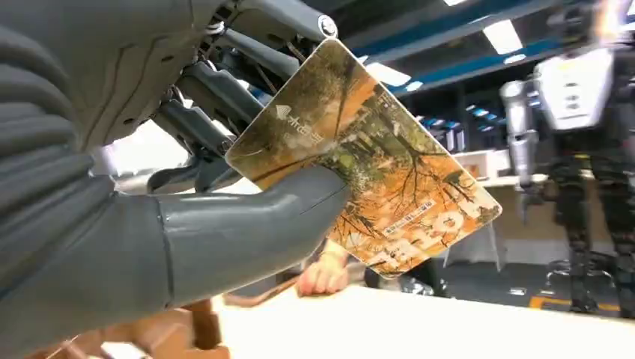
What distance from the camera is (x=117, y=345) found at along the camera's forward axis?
0.26 m

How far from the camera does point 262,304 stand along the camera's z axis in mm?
516

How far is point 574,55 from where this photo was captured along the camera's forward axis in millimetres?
1376

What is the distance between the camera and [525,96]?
1.59m

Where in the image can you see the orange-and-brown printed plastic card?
[367, 172]

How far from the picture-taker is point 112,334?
260mm

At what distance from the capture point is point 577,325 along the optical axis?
1.177 feet
